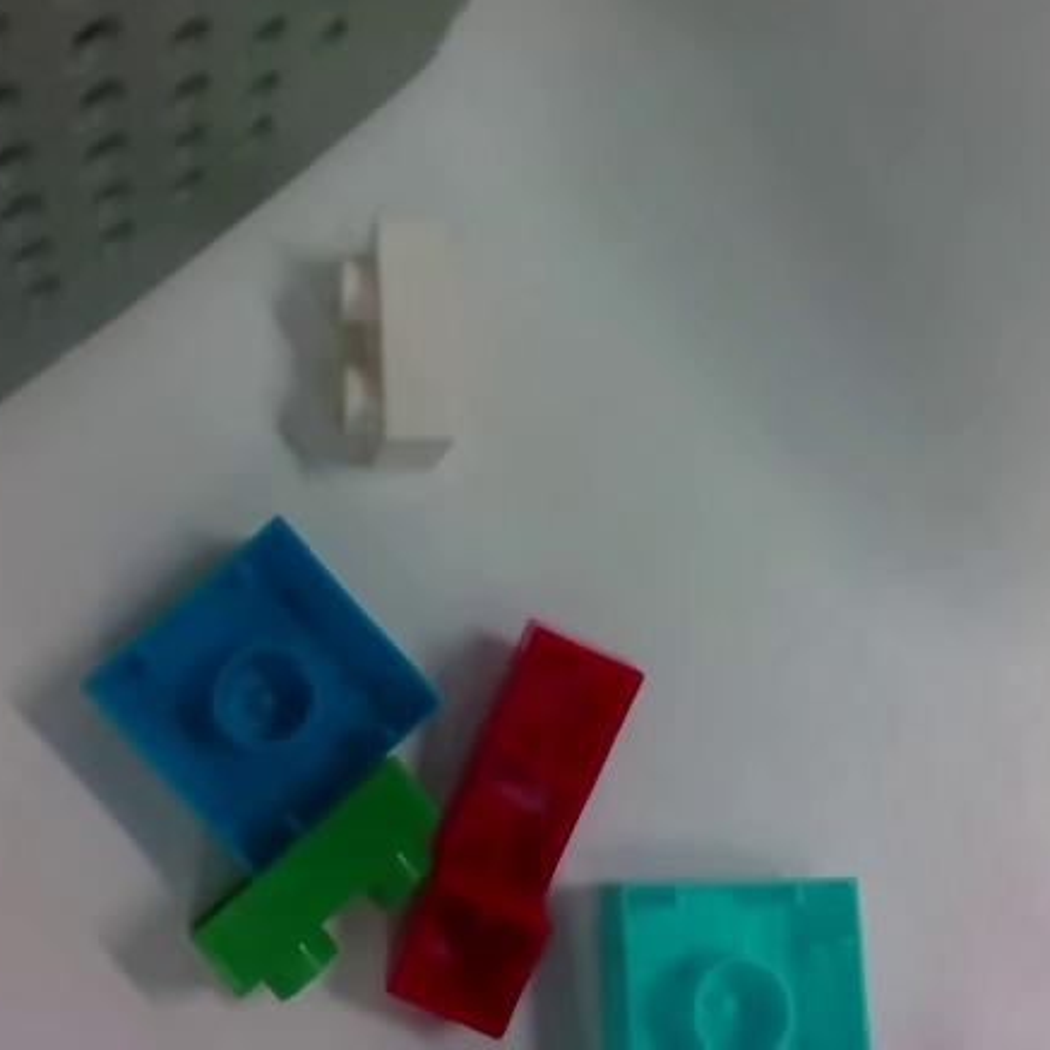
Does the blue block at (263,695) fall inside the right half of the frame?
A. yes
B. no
B.
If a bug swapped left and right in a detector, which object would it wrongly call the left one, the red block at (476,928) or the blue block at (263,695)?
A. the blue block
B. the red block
B.
